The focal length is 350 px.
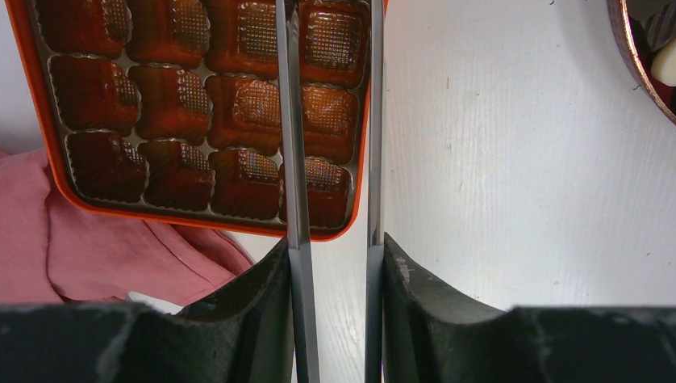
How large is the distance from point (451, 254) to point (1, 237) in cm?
32.6

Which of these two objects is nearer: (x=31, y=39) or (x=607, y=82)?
(x=31, y=39)

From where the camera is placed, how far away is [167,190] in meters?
0.227

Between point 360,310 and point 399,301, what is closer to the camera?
point 399,301

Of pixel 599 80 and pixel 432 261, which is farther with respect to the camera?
pixel 432 261

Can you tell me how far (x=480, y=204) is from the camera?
260 millimetres

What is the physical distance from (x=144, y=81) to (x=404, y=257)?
0.179 m

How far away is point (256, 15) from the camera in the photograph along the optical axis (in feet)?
0.694

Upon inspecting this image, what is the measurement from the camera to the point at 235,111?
0.743ft

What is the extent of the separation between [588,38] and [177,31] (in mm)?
249

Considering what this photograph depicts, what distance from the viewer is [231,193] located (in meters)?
0.228

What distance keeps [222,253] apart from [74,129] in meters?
0.130

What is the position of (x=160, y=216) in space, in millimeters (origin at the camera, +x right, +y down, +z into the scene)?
(-111, 15, 219)

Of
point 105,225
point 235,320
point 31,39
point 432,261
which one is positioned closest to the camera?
point 235,320

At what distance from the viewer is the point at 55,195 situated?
0.235 m

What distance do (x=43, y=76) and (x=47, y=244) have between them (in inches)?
4.72

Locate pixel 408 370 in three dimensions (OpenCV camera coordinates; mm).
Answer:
(14, 35, 67)

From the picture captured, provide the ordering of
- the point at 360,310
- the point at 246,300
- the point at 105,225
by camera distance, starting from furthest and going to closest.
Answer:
the point at 360,310 → the point at 105,225 → the point at 246,300

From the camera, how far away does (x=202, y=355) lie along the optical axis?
46 millimetres

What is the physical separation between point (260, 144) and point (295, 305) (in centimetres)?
13.0

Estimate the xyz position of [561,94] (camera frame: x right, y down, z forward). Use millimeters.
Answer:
(146, -64, 224)

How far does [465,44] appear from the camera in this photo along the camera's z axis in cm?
21.7

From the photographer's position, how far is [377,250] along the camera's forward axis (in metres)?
0.116
